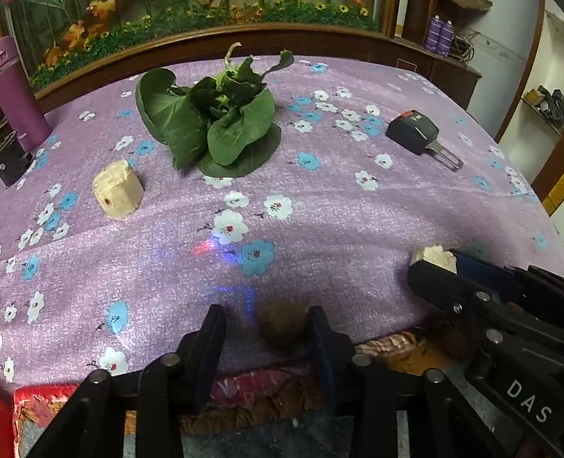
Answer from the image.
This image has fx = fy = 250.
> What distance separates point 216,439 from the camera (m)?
approximately 0.08m
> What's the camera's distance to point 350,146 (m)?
approximately 0.22m
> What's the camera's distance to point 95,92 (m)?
approximately 0.33m
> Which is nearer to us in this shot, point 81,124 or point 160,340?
point 160,340
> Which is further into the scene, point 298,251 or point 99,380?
point 298,251
